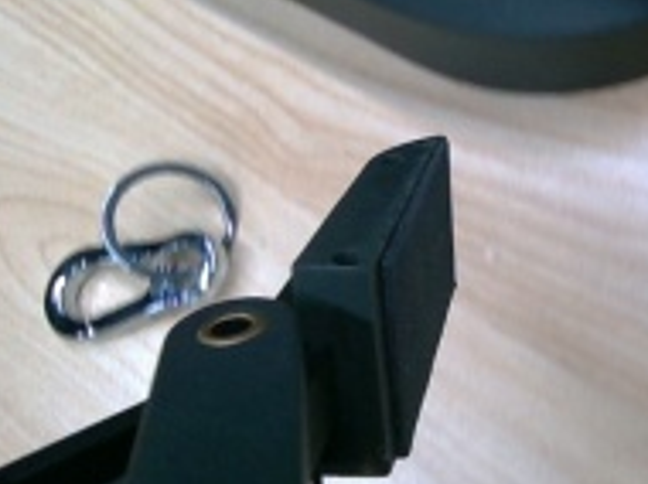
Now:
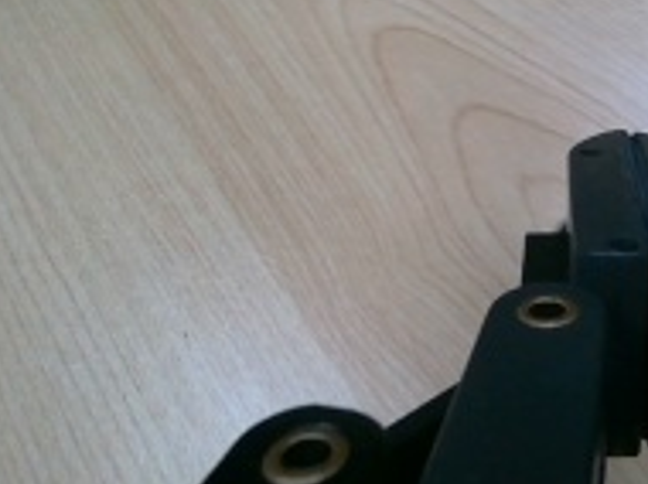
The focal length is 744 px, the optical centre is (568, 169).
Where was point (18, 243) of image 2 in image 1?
out of view
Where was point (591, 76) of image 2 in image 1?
[80, 154]
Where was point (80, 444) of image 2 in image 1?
out of view
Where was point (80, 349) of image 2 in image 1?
out of view
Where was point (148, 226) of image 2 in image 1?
out of view
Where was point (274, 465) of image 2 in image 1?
on the gripper
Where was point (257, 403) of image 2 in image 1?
out of view
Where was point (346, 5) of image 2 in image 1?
out of view
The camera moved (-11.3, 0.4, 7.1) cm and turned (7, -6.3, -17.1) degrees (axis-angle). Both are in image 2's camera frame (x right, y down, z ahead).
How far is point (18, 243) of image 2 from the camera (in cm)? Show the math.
Match in image 1: out of view, so can't triangulate
Estimated depth ≈ 14.3 cm
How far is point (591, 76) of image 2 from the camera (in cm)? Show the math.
Match in image 1: (80, 154)
Lens distortion: small
Corrected for the turn = (80, 154) rotated by (-7, 6.3, 17.1) degrees = (202, 120)
Parallax in x = 202 − 591 = -389 px
Pixels from centre = 202 − 568 = -366 px
Depth = (focal length × move right − pixels from centre × move ahead) ÷ parallax = (744 × (-11.3) − (-366) × 7.1) ÷ (-389) = (-8407.2 − (-2598.6)) ÷ (-389) = -5808.6 ÷ (-389) = 14.9 cm
